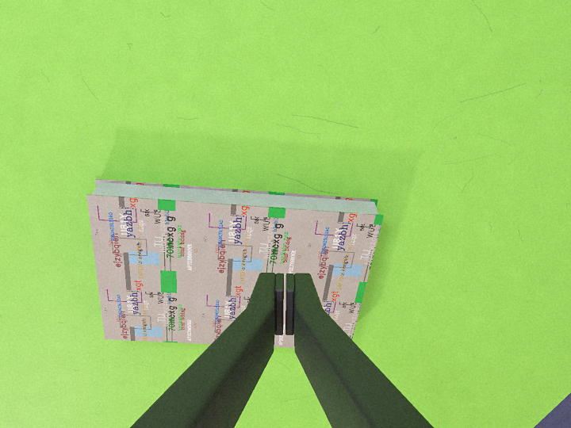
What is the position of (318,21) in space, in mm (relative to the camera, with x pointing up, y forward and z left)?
(99, 259, -17)

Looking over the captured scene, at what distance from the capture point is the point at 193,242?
309mm

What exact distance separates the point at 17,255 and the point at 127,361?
11.9 cm

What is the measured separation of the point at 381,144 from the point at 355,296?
0.346ft

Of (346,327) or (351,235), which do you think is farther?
(346,327)

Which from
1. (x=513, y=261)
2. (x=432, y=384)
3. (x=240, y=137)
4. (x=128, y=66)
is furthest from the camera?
(x=432, y=384)

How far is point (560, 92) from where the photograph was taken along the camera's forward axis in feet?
0.935

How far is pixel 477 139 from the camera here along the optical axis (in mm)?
299

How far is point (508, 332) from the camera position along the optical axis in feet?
1.283

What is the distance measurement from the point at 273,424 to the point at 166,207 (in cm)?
24.8

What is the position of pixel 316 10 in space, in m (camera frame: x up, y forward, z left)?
(0.103, 0.256, -0.016)

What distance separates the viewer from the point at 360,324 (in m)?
0.380

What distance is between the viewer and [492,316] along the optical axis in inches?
15.00

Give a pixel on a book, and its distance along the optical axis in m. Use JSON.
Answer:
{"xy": [219, 254], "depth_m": 0.316}

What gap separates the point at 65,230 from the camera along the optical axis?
324 mm

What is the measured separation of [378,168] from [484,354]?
0.199 m

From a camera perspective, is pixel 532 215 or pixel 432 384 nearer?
pixel 532 215

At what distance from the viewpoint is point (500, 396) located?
0.435 metres
